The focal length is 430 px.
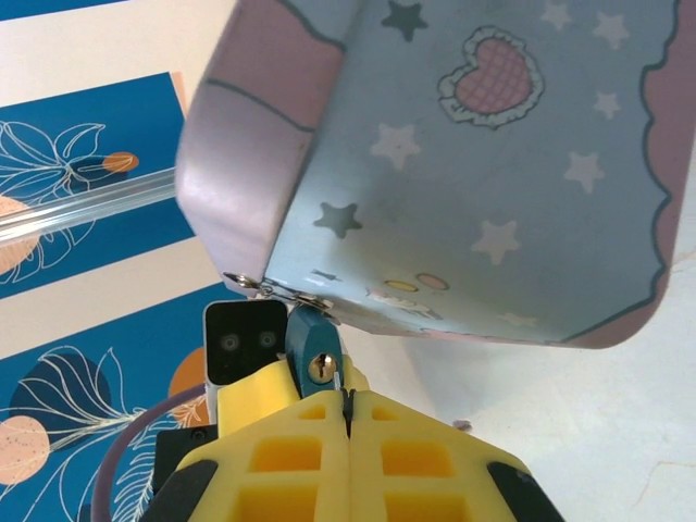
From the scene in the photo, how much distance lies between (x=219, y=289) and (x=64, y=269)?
0.950 ft

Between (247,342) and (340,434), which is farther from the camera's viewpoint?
(247,342)

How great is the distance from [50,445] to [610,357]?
0.845m

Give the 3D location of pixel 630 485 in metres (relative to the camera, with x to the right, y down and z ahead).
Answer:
(0.130, 0.103, 0.194)

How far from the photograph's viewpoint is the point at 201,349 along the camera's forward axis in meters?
0.784

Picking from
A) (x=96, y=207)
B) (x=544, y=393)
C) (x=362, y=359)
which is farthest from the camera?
(x=96, y=207)

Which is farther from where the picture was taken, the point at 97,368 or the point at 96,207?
the point at 96,207

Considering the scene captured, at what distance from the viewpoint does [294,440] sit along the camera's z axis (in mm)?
72

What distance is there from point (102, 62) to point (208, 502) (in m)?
0.677

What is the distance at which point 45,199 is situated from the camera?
0.785 m

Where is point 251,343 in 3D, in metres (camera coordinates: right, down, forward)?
(-0.046, 0.040, 0.210)

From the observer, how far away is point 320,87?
0.214 ft

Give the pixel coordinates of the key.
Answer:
[346, 392]

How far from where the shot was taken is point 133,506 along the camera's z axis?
2.276 ft

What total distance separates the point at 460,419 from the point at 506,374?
0.376ft

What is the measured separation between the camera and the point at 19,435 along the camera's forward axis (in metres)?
0.704

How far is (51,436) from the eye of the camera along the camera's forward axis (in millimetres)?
710

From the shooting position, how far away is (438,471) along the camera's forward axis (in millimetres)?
70
